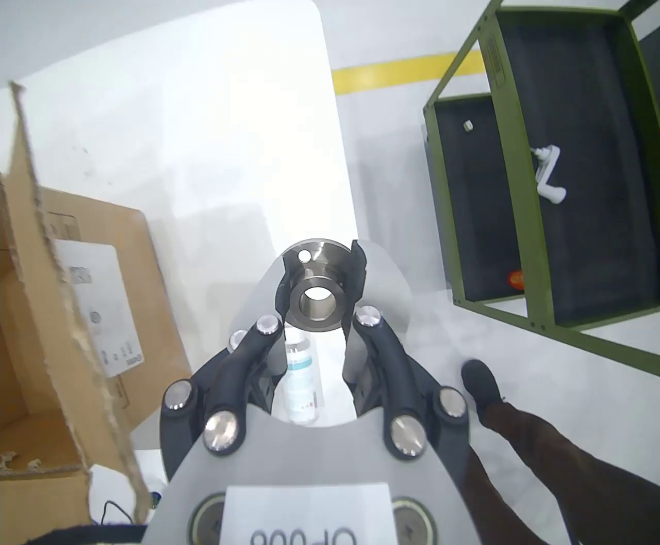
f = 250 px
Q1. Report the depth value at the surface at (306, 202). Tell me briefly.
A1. The camera sees the surface at (306, 202) at a depth of 0.316 meters.

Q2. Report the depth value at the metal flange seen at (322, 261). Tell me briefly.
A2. The camera sees the metal flange seen at (322, 261) at a depth of 0.128 meters.

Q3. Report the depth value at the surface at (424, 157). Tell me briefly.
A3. The camera sees the surface at (424, 157) at a depth of 0.906 meters.

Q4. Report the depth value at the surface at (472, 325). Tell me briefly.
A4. The camera sees the surface at (472, 325) at a depth of 0.892 meters.

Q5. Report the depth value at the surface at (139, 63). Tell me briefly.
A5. The camera sees the surface at (139, 63) at a depth of 0.320 meters.

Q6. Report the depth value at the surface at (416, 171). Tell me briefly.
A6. The camera sees the surface at (416, 171) at a depth of 0.906 meters.

